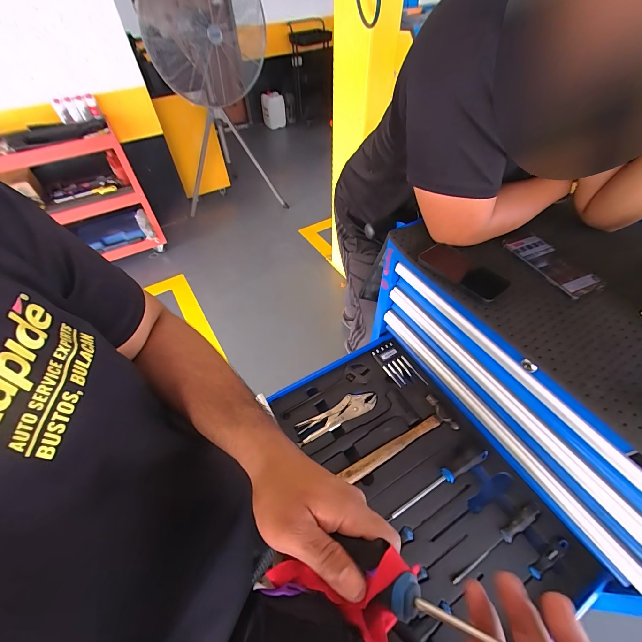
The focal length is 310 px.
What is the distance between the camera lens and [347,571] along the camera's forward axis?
0.21m

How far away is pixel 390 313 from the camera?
77.0cm

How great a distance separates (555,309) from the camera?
19.52 inches

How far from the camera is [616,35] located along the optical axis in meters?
0.46

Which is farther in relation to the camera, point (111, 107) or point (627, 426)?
point (111, 107)

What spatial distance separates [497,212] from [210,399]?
21.90 inches

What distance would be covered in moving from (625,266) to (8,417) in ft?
2.68

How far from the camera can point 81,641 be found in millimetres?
179

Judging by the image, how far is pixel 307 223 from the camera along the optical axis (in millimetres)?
2623

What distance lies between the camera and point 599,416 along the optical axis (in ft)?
1.29

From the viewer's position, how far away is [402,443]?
671mm

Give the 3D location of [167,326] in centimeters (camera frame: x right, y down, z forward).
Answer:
(-17.5, 0.6, 35.0)

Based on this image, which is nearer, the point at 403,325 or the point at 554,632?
the point at 554,632

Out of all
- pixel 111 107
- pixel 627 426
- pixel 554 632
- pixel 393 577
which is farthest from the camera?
pixel 111 107

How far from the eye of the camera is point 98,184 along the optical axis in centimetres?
197.5

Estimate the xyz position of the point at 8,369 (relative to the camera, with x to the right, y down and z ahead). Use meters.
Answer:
(-0.172, 0.026, 0.170)

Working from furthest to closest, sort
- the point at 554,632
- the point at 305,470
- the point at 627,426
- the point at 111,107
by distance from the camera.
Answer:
the point at 111,107 > the point at 627,426 > the point at 305,470 > the point at 554,632

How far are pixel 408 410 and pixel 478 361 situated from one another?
209 millimetres

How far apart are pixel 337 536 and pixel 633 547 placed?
52.9 centimetres

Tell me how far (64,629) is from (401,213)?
0.76 meters

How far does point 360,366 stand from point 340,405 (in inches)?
4.65

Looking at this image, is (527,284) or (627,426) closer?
(627,426)

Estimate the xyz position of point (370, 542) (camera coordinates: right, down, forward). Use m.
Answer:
(0.037, 0.164, 0.227)
